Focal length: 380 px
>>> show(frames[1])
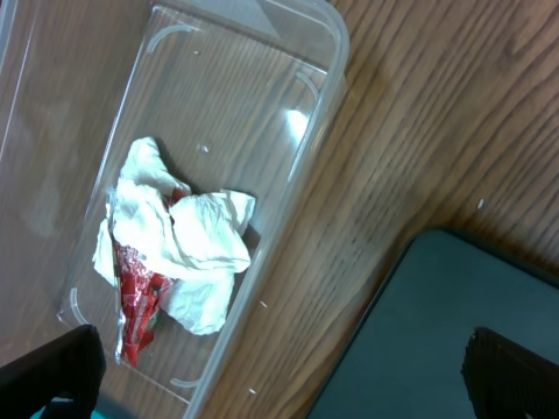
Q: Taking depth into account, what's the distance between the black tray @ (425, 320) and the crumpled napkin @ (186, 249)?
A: 17.2 centimeters
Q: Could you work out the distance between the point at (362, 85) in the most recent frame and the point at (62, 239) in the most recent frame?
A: 27.5 centimeters
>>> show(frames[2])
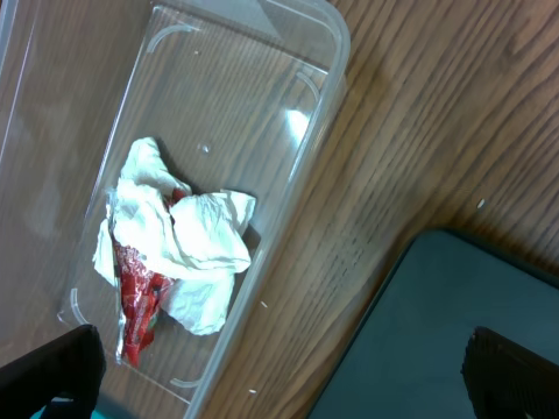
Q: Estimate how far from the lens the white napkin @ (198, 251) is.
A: 26.0 centimeters
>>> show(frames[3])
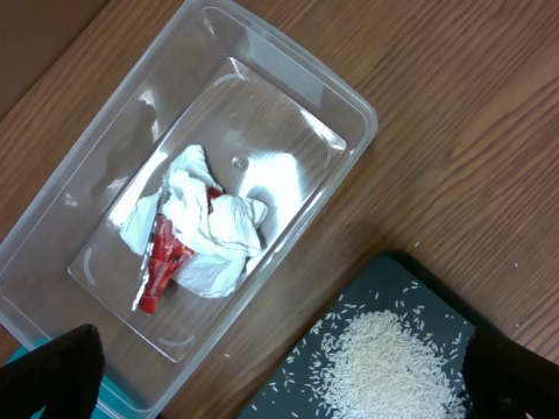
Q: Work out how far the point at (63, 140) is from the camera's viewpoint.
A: 40.8 centimeters
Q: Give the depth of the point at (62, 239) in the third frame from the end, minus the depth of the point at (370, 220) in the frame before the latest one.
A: 6.4 centimeters
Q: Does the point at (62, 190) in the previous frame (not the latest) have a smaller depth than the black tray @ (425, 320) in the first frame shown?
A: No
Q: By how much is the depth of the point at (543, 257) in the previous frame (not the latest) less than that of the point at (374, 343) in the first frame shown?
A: 3.7 centimeters
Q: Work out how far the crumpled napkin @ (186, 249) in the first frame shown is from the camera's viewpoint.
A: 26.4 centimeters
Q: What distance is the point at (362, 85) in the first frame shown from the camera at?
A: 25.3 centimeters
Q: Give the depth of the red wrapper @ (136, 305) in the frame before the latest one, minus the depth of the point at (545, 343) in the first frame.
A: 4.4 centimeters
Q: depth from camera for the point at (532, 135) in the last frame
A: 36.6 centimeters
